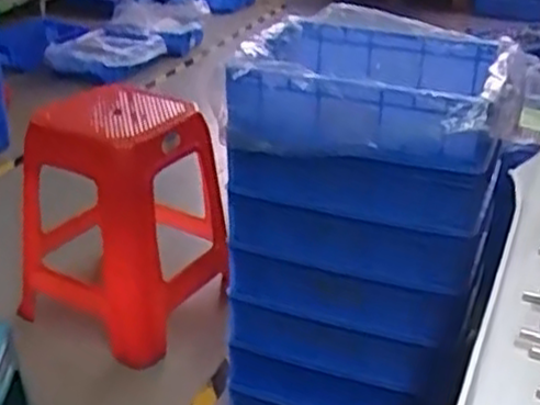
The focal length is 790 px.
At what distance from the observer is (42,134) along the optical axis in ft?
5.481

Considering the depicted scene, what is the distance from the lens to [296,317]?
135.6 cm

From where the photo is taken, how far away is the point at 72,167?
1.658 m

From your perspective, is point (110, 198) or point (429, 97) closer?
point (429, 97)

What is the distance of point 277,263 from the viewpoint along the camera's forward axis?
1331 millimetres

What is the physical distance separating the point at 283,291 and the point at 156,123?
1.774 ft

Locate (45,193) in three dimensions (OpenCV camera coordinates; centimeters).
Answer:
(-47.9, -1.9, 169.7)

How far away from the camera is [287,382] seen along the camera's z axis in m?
1.404

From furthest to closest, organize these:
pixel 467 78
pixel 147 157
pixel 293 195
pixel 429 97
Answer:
pixel 147 157
pixel 467 78
pixel 293 195
pixel 429 97

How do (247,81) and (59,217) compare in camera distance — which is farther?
(59,217)

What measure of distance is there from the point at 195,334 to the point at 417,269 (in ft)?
3.046

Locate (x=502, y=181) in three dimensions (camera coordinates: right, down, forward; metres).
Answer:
(0.438, -0.039, 1.478)

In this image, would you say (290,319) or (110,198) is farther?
(110,198)

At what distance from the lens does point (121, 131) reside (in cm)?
166.3

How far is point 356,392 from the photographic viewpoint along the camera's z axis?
1.351 m

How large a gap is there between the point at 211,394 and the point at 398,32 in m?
0.795

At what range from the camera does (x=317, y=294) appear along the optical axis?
52.08 inches

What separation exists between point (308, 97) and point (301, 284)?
0.324m

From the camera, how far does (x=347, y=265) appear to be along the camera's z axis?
1.279 metres

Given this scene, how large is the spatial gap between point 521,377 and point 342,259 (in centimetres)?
74.0

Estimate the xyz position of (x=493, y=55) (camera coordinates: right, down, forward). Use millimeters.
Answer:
(389, -256, 1366)

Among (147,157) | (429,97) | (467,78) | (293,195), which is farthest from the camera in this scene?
(147,157)

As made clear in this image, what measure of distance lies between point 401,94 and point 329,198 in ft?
0.651
